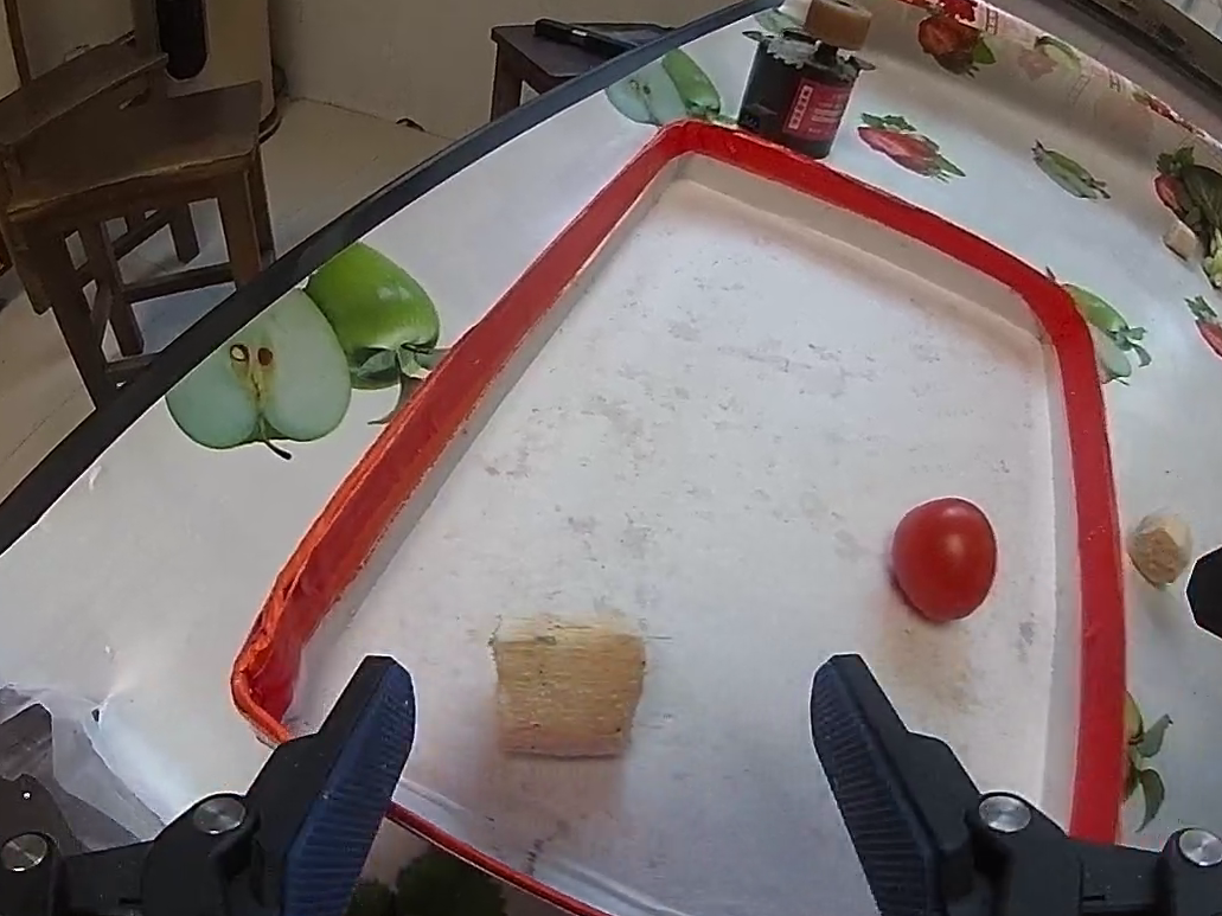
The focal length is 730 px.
Out of the smooth round tomato at (946,542) and the rough beige chunk at (564,676), the one further from the camera is the smooth round tomato.
The width of the rough beige chunk at (564,676) is three centimetres.
The red-rimmed tray at (670,462) lies at roughly twenty-two centimetres from the camera.
